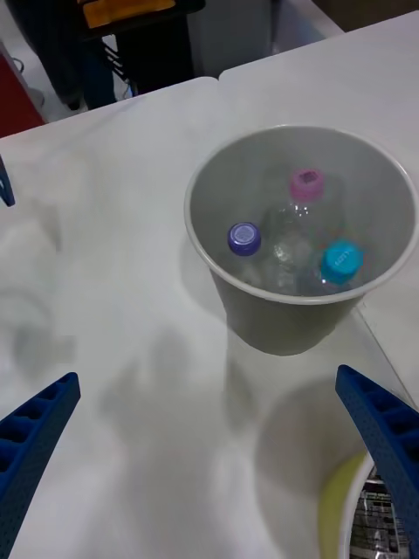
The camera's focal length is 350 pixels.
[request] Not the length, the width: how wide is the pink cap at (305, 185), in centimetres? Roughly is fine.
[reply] 3
